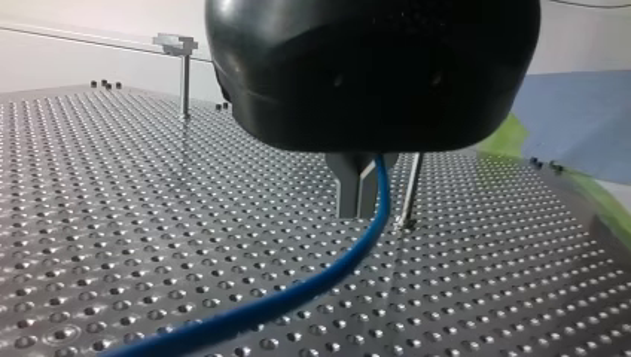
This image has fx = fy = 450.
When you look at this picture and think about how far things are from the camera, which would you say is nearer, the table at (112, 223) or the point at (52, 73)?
table at (112, 223)

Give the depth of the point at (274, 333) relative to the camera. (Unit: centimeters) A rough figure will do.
23

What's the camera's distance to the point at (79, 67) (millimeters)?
1369

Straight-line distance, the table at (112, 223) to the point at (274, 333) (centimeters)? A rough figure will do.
16

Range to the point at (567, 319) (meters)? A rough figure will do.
0.28

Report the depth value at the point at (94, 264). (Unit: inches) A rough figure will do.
11

